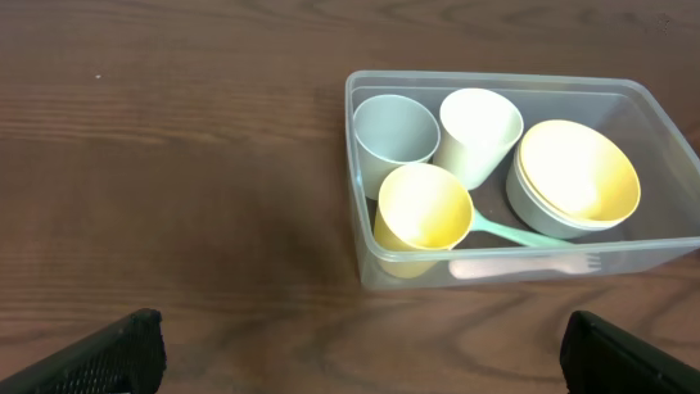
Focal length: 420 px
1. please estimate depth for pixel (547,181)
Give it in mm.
Roughly 407 mm
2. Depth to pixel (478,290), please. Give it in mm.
Roughly 383 mm
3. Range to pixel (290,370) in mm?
Roughly 330 mm
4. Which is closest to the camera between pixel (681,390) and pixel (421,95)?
Pixel (681,390)
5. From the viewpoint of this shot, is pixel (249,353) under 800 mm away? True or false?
True
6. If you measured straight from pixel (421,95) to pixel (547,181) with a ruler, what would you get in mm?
Roughly 151 mm
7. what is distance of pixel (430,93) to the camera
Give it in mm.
Roughly 395 mm
